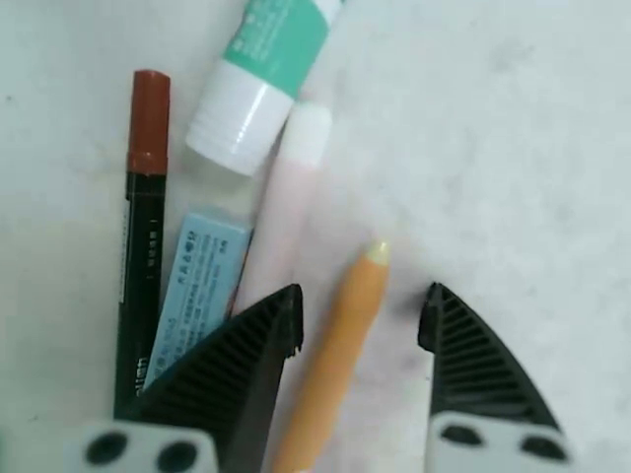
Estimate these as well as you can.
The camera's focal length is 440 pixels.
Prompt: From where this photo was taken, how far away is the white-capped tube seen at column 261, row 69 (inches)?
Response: 5 inches

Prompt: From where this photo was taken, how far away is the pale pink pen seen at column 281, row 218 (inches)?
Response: 5 inches

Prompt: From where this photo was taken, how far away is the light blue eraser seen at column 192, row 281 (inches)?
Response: 5 inches

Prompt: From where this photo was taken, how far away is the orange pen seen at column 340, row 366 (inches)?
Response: 5 inches

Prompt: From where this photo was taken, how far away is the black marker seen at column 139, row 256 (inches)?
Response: 5 inches

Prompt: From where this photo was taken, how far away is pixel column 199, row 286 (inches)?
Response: 5 inches

